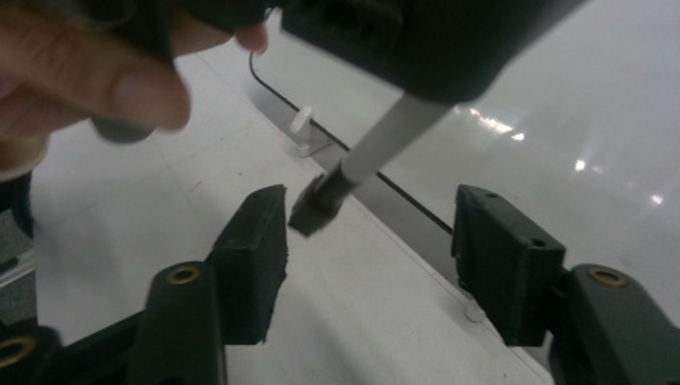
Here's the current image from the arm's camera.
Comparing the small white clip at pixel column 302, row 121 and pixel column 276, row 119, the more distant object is pixel column 276, row 119.
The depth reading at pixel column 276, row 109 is 33.0 cm.
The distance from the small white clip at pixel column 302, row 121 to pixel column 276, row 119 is 7.2 cm.
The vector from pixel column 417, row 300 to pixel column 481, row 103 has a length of 10.9 cm.
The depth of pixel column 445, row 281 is 19.2 cm.
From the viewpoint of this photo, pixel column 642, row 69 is 13.8 cm away.
